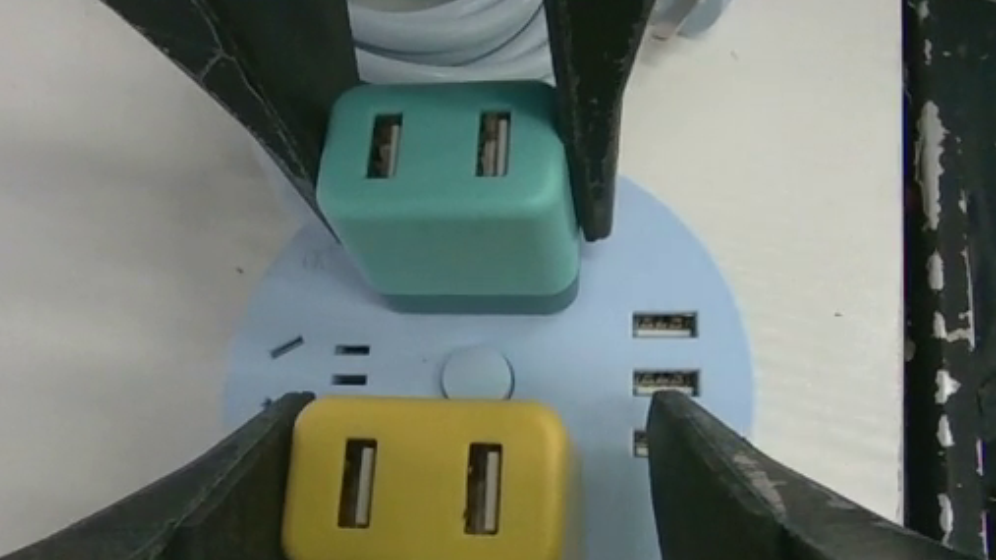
**Question:** closest to cam between the round blue socket at (647, 331) and the yellow plug at (433, 486)?
[A] the yellow plug
[B] the round blue socket
**Answer:** [A]

**Question:** Measure the width of the teal plug at (444, 171) from the image.
[A] 0.081 meters
[B] 0.116 meters
[C] 0.057 meters
[D] 0.040 meters
**Answer:** [D]

**Question:** Compute the depth of the teal plug at (444, 171) in camera coordinates.
[A] 0.070 meters
[B] 0.133 meters
**Answer:** [B]

